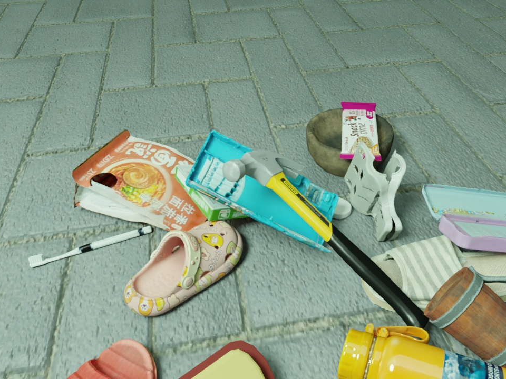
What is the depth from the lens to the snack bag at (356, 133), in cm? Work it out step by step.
Edges: (350, 101), (350, 159)
True span parallel to the image plane: about 10.5 cm
Apparent span = 159 - 101 = 58 px
Focal length: about 480 px
Distance = focal length * true span / apparent span = 480 * 10.5 / 58 = 86.9 cm
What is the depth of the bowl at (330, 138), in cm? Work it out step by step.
Edges: (306, 140), (393, 140)
True span parallel to the image plane: about 16.6 cm
Apparent span = 393 - 306 = 87 px
Distance = focal length * true span / apparent span = 480 * 16.6 / 87 = 91.6 cm
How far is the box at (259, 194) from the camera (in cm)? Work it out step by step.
Edges: (199, 152), (332, 219)
True span parallel to the image plane: about 21.8 cm
Apparent span = sqrt((332 - 199)^2 + (219 - 152)^2) = 149 px
Distance = focal length * true span / apparent span = 480 * 21.8 / 149 = 70.2 cm
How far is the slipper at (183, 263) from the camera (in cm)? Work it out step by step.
Edges: (124, 302), (235, 228)
True span parallel to the image plane: about 18.9 cm
Apparent span = sqrt((235 - 124)^2 + (302 - 228)^2) = 133 px
Distance = focal length * true span / apparent span = 480 * 18.9 / 133 = 68.2 cm
